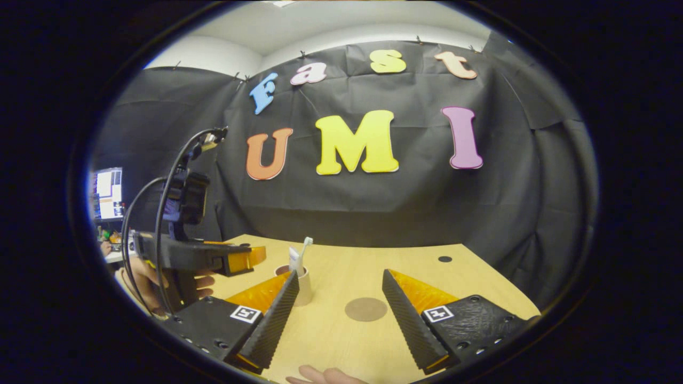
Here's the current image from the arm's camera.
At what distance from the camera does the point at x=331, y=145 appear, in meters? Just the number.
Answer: 0.733
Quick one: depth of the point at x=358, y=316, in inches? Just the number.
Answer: 10.7
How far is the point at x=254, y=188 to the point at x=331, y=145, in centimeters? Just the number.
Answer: 48.6
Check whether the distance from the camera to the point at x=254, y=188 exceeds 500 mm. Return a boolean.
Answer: True
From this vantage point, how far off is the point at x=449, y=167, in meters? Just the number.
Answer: 0.553
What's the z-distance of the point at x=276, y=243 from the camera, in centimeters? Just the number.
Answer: 72.4
